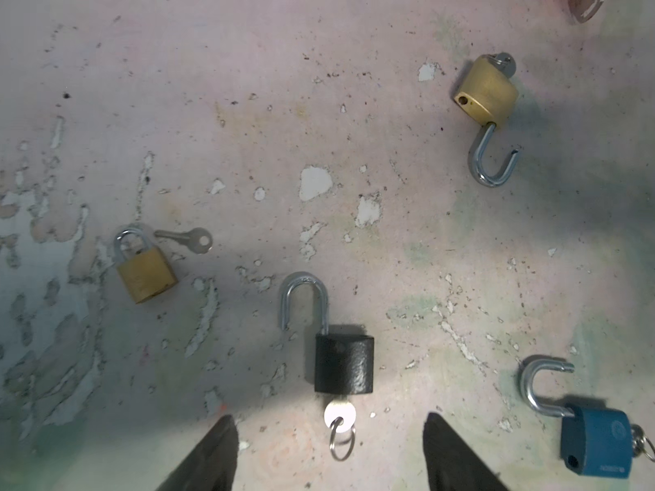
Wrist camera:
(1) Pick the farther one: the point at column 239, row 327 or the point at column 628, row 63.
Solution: point at column 628, row 63
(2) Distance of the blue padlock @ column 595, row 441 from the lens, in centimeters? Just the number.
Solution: 15.7
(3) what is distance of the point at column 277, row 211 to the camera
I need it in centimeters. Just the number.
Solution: 16.0
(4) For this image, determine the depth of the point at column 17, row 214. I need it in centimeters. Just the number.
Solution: 14.0
